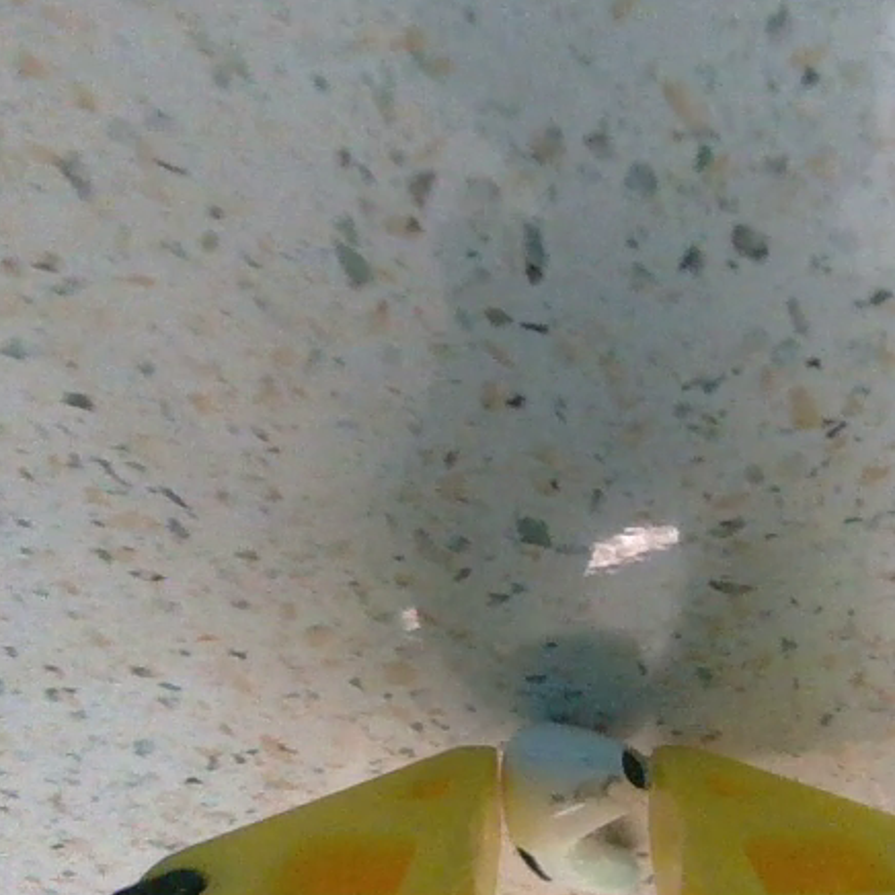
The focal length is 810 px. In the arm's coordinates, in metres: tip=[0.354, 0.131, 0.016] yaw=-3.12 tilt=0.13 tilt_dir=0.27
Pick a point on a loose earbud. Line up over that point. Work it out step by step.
Loose earbud: pixel (563, 787)
Going straight down, the gripper lands at: (573, 785)
Offset right in the image ≈ -0.001 m
Offset up in the image ≈ 0.004 m
Image right, in the arm's axes = (cos(yaw), sin(yaw)) = (cos(-3.12), sin(-3.12)) = (-1.000, -0.022)
Image up, in the arm's axes = (-sin(yaw), cos(yaw)) = (0.022, -1.000)
Move = offset right × image right + offset up × image up = -0.001 × (-1.000, -0.022) + 0.004 × (0.022, -1.000) = (0.001, -0.004) m
Goal = tip + move = (0.354, 0.131) + (0.001, -0.004) = (0.355, 0.127) m
Length of the move = √(0.001² + (-0.004)²) = 0.004 m
Already lined up (within 0.02 m)? 0.004 < 0.02, so yes
